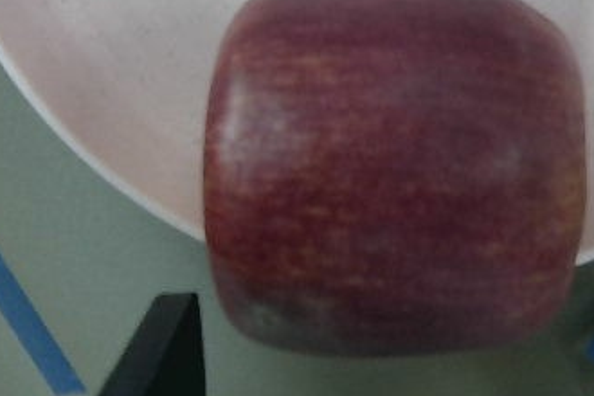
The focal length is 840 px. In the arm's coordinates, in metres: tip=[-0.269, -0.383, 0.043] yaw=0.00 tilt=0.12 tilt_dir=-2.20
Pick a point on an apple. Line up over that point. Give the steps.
Apple: pixel (396, 155)
Spot straight below the gripper: (453, 311)
Error right in the image ≈ -0.009 m
Error up in the image ≈ 0.037 m
Image right, in the arm's axes = (cos(yaw), sin(yaw)) = (cos(0.00), sin(0.00)) = (1.000, 0.000)
Image up, in the arm's axes = (-sin(yaw), cos(yaw)) = (0.000, 1.000)
Move = error right × image right + error up × image up = -0.009 × (1.000, 0.000) + 0.037 × (0.000, 1.000) = (-0.009, 0.037) m
Goal = tip + move = (-0.269, -0.383) + (-0.009, 0.037) = (-0.278, -0.346) m
Length of the move = √((-0.009)² + 0.037²) = 0.038 m
Lined up before moving (within 0.02 m)? 0.038 ≥ 0.02, so no
